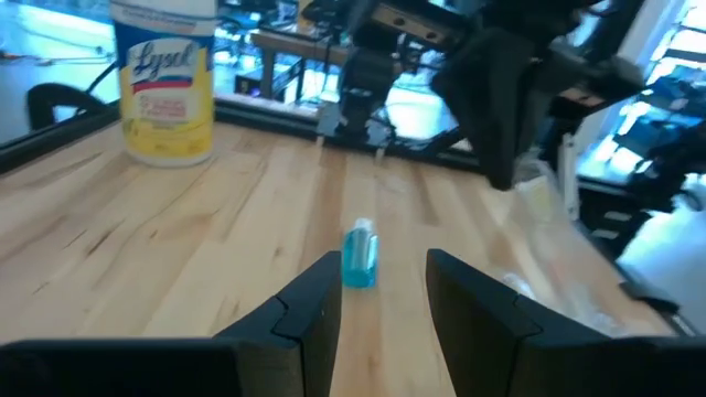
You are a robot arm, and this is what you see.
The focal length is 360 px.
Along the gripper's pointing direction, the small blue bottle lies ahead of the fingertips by 24 cm.
